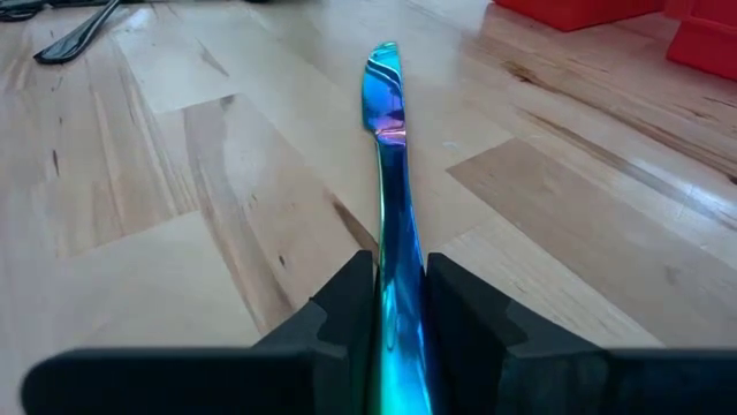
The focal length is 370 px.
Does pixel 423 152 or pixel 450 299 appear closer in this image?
pixel 450 299

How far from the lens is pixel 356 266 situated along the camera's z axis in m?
0.094

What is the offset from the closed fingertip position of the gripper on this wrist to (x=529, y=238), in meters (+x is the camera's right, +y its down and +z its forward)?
(0.042, -0.008, 0.012)

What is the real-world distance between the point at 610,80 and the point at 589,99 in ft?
0.107

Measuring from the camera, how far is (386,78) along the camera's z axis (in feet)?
0.632

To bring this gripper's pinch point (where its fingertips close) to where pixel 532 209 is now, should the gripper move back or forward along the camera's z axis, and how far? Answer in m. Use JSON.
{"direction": "forward", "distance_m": 0.021}

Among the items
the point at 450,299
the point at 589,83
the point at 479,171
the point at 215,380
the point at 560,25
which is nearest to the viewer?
the point at 215,380

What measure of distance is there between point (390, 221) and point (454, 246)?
2.2 cm

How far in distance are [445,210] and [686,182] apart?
9.9 cm

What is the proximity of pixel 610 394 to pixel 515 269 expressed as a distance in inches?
3.01

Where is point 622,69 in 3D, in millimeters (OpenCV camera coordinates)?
(148, -79, 216)

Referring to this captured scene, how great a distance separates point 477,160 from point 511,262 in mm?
51

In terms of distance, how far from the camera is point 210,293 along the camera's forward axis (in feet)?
0.352

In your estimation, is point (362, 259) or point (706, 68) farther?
point (706, 68)

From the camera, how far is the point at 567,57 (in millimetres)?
228

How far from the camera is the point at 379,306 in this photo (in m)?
0.092

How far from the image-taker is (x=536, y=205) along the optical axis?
0.132 m

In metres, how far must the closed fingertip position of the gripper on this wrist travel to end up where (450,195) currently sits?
0.039

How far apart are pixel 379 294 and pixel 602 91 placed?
178 mm

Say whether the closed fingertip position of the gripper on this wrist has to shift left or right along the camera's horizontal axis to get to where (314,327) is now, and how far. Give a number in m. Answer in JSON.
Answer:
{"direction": "left", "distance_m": 0.019}

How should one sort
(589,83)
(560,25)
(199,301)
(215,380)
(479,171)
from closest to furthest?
(215,380), (199,301), (479,171), (589,83), (560,25)

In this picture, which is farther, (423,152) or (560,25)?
(560,25)

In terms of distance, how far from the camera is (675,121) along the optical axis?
176mm

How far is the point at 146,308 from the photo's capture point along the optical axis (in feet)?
0.337

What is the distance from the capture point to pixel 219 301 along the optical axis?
10.5 cm

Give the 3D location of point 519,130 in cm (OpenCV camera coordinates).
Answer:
(6.8, -3.3, 16.7)

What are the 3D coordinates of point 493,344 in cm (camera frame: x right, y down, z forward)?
(2.1, 2.3, 6.3)
